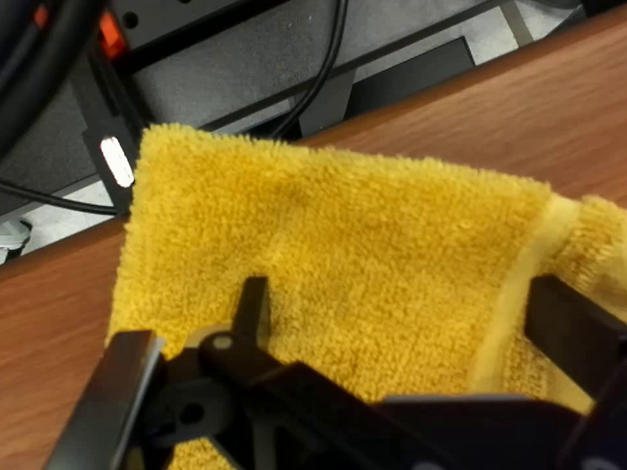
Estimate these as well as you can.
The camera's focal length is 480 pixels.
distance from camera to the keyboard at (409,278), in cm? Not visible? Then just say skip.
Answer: skip
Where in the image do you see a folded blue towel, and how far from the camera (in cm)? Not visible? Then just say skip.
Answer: skip
Can the camera see the towel right now?
Answer: yes
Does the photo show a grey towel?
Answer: no
